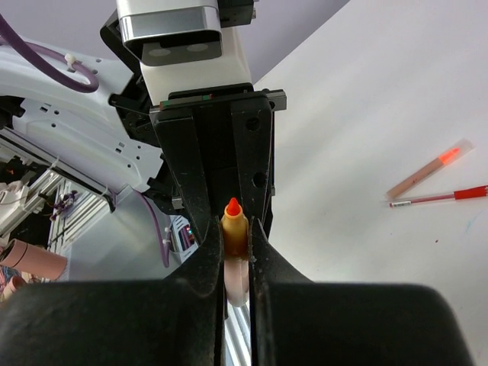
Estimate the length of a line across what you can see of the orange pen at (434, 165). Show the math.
Actual size ~ 12.0 cm
Opposite edges: (388, 198), (469, 142)
Size in pixels = sqrt((469 - 388)**2 + (198 - 142)**2) = 98 px
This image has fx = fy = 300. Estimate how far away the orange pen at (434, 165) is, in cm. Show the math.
Distance = focal length * actual size / size in pixels = 300 * 12.0 / 98 = 36.7 cm
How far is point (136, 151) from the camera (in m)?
0.448
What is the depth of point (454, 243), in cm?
32.8
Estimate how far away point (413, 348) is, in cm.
3.0
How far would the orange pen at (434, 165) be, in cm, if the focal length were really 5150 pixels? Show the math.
Distance = focal length * actual size / size in pixels = 5150 * 12.0 / 98 = 630.6 cm
